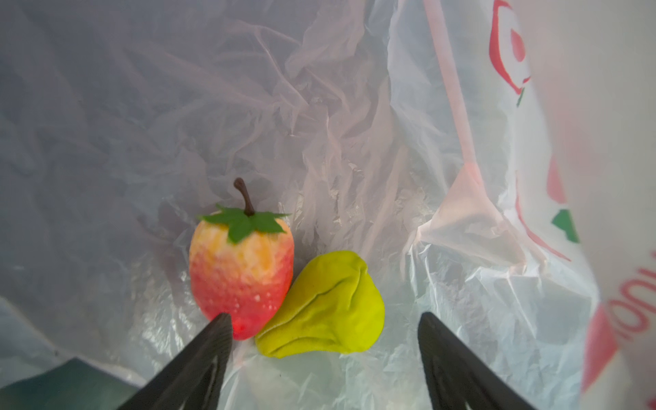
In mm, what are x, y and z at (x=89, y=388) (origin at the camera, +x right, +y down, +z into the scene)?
(-119, 89, 115)

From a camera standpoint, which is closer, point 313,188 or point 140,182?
point 140,182

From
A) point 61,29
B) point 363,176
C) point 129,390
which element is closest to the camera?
point 61,29

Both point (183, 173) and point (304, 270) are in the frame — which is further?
point (304, 270)

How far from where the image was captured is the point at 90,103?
0.354 feet

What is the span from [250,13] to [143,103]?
85mm

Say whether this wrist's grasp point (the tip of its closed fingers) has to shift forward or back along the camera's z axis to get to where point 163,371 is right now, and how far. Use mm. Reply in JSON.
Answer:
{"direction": "back", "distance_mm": 30}

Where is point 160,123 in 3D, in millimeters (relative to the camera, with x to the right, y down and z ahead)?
(-89, -38, 123)

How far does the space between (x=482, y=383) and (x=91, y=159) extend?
0.17 m

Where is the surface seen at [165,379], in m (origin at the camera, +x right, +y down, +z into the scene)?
(-0.043, 0.045, 0.062)

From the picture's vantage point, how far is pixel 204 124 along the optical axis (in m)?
0.14

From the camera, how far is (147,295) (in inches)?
4.97

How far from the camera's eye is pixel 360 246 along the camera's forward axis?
204mm

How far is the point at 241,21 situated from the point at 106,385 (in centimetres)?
20.6

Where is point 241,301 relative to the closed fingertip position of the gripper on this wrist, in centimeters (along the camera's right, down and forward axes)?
(-4.6, 0.2, 3.3)

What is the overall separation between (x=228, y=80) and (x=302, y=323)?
0.497 feet

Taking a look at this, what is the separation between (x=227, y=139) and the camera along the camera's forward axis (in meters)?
0.14

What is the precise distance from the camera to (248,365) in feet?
0.54

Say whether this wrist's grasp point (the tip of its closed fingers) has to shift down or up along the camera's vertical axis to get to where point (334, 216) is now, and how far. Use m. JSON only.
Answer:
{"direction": "up", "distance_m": 0.038}

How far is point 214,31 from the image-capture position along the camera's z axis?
0.14 metres

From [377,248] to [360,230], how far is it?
2.3cm

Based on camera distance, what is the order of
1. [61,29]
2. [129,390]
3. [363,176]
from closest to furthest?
[61,29] < [129,390] < [363,176]

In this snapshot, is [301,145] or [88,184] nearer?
[88,184]

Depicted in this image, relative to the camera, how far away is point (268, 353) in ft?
0.50

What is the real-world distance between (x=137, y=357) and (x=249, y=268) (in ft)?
0.25

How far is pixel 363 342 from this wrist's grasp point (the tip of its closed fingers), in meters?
0.08

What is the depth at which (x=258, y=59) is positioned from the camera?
0.15 meters
